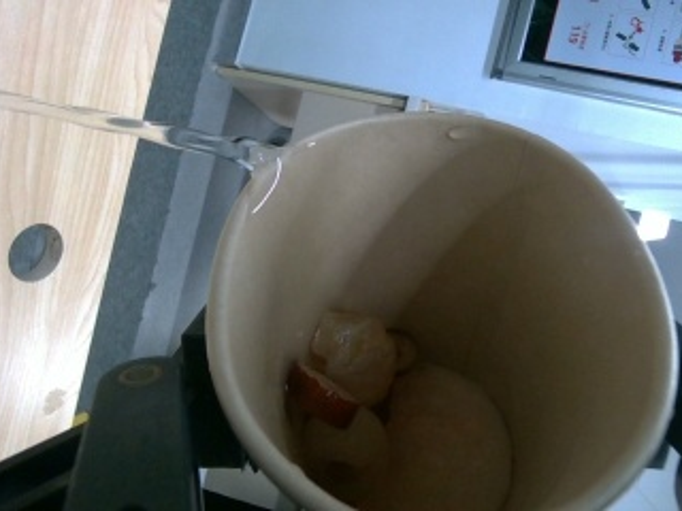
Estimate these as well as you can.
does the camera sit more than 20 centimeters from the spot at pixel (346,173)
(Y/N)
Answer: N
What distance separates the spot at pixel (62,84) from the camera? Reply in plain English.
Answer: Somewhere near 38.1 centimeters.
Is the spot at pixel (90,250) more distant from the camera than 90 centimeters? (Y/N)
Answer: N
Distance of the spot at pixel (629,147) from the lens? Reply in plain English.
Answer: Roughly 128.1 centimeters from the viewpoint.
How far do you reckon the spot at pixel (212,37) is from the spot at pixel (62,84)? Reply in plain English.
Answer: I get 127.2 centimeters.
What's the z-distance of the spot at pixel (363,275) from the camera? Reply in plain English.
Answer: Around 12.9 centimeters.
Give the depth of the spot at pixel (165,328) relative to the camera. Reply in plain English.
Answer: Approximately 167.2 centimeters.
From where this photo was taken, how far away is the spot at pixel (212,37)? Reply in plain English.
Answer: Around 150.6 centimeters.
